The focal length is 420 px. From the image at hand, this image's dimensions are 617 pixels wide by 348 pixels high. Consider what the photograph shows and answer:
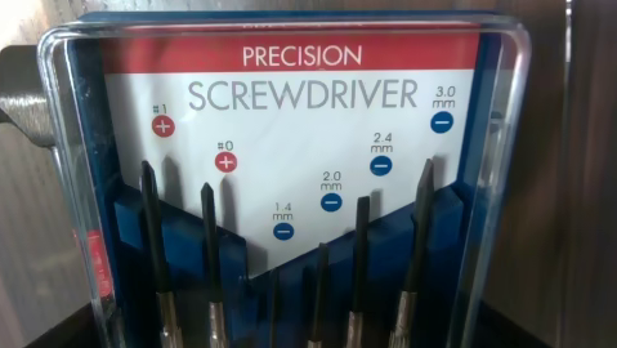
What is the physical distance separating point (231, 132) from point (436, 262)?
46 millimetres

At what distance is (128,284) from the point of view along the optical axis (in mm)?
79

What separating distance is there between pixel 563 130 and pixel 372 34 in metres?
0.063

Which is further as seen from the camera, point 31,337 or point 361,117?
point 31,337

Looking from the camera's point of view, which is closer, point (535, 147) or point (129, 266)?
point (129, 266)

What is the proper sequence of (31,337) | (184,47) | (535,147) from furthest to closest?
(31,337) > (535,147) > (184,47)

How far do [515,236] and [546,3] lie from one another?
0.057 meters

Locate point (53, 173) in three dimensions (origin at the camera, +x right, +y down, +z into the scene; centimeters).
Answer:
(-7.0, 0.0, 11.0)

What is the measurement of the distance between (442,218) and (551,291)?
6.2 centimetres

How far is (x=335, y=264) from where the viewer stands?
0.277ft

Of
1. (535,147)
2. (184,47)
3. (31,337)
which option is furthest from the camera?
(31,337)

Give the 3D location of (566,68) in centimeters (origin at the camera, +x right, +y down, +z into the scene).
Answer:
(5.9, -2.4, 10.0)

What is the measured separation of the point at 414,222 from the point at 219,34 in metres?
0.049

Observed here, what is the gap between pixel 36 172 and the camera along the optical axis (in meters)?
0.110

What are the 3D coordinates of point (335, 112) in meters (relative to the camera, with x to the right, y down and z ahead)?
(0.005, -0.011, 0.076)

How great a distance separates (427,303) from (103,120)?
0.232 feet

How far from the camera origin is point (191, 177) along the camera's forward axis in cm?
7.9

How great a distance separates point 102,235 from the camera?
0.073 meters

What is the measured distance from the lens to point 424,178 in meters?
0.080

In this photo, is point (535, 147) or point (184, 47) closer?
point (184, 47)

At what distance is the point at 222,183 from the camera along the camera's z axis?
3.14 inches

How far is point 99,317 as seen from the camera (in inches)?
2.97

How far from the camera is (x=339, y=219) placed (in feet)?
0.277
